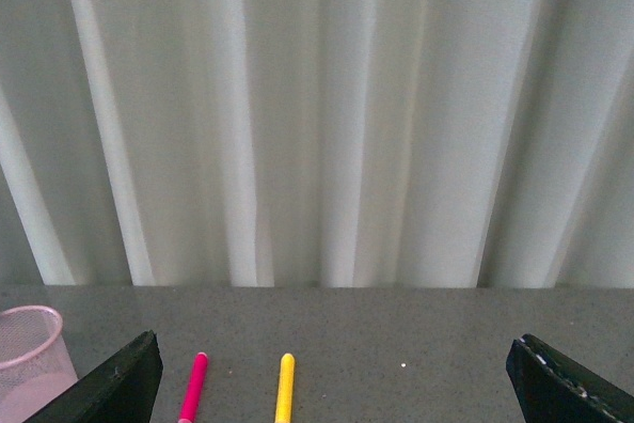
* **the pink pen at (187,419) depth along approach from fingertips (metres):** 0.207
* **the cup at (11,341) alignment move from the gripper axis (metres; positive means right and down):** [-0.297, +0.226]
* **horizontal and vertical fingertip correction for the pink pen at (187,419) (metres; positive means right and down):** [-0.114, +0.289]
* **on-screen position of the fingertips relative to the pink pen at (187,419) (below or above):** above
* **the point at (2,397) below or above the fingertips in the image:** below
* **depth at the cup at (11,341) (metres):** 0.430
